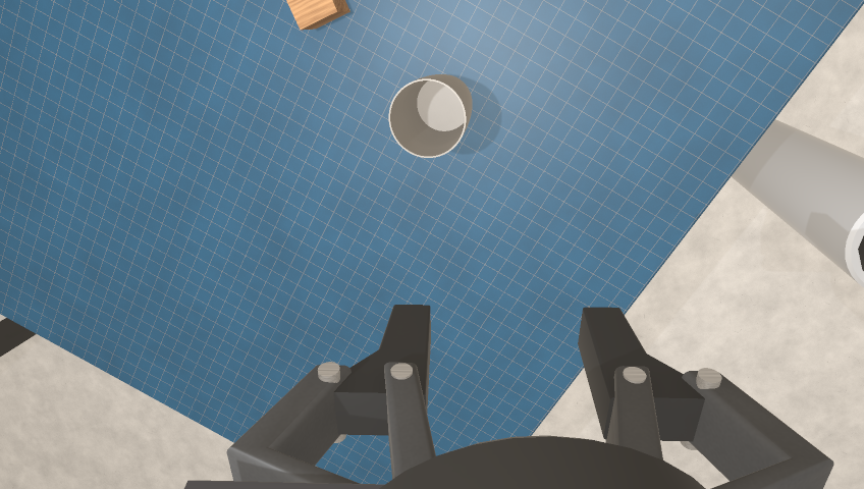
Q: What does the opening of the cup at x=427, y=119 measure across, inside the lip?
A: 5 centimetres
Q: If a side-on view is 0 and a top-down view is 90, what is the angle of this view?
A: 68°
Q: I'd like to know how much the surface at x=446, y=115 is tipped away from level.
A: 0°
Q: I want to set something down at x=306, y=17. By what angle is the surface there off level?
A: 0°
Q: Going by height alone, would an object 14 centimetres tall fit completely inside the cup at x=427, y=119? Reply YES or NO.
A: NO
